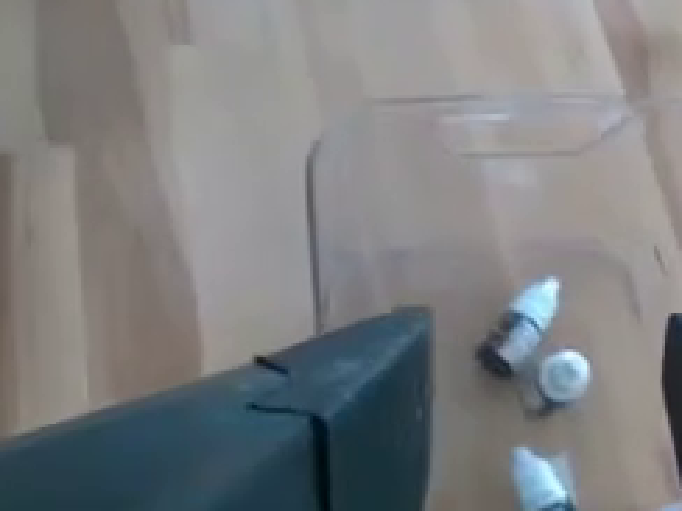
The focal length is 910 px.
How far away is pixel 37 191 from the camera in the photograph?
15.98 inches

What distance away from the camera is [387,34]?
0.452 meters

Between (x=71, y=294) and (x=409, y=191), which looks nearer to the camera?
(x=71, y=294)

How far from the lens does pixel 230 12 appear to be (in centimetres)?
44.9

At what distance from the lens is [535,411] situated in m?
0.383

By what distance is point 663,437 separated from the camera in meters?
0.382

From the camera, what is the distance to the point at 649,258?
414 mm

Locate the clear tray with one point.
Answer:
(529,149)

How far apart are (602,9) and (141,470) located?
1.514ft

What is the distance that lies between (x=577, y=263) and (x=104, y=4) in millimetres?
254

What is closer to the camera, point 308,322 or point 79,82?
point 308,322

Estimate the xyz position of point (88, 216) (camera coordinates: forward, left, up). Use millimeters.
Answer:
(403, 104, 17)

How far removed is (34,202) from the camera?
40.3 centimetres

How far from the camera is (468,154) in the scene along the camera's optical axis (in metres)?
0.429

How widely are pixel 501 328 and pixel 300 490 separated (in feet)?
1.106

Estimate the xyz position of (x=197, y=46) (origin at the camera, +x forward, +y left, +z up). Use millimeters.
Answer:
(440, 66, 100)

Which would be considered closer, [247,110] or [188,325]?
[188,325]
